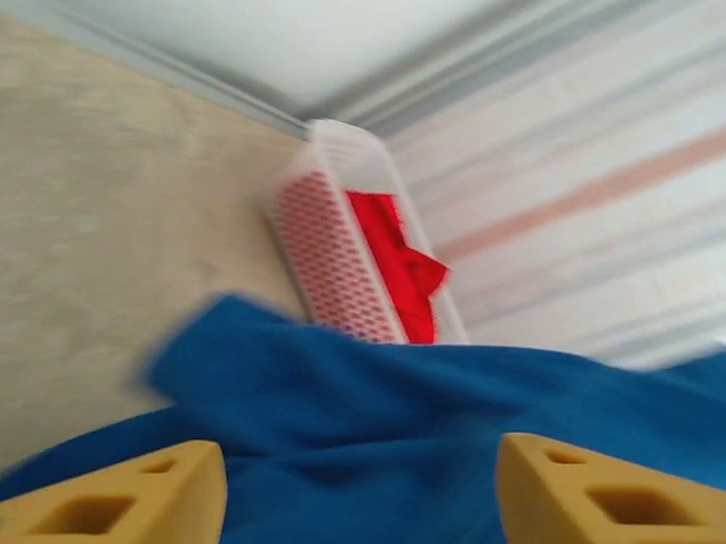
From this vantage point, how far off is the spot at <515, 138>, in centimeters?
76.0 centimeters.
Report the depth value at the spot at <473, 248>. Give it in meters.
0.788 meters.
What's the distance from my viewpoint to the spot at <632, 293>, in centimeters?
71.3 centimeters.
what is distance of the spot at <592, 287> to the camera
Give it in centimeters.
73.0 centimeters.
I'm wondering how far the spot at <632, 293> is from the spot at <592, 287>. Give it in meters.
0.052 meters.
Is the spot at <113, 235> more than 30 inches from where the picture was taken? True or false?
False.
